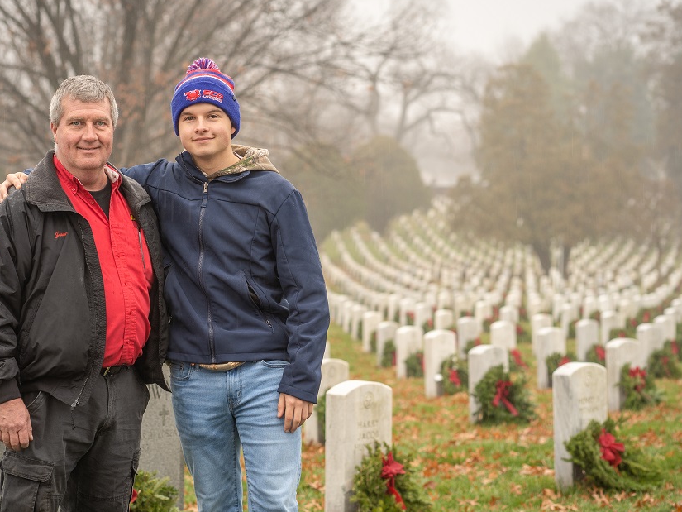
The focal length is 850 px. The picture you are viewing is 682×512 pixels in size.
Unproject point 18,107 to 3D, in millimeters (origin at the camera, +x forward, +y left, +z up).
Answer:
(13458, 5200, 2391)

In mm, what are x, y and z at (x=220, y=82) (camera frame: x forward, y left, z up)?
(3193, 455, 654)

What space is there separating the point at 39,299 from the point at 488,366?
6.68 meters

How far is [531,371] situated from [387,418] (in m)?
7.68

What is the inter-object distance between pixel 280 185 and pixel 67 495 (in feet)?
4.67

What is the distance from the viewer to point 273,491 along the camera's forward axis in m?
3.07

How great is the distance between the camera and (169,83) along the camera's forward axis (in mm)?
12768

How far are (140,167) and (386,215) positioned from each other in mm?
39005

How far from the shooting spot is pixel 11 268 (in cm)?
282

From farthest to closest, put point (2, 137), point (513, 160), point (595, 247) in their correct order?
point (595, 247)
point (513, 160)
point (2, 137)

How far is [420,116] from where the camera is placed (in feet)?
228

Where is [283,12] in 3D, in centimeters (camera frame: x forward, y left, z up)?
(1341, 90, 382)

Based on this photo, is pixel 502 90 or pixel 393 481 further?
pixel 502 90

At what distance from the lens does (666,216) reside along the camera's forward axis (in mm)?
38201

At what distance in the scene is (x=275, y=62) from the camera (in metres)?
13.7

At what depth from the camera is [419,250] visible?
37094 mm

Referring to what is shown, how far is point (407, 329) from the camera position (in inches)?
500

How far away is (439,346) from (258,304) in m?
8.23

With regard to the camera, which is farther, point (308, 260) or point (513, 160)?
point (513, 160)

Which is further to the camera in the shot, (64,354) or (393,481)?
(393,481)

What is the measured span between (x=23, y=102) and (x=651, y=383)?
957cm

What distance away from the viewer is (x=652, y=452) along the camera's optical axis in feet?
23.4

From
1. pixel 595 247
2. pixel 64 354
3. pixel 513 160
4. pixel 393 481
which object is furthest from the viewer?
pixel 595 247
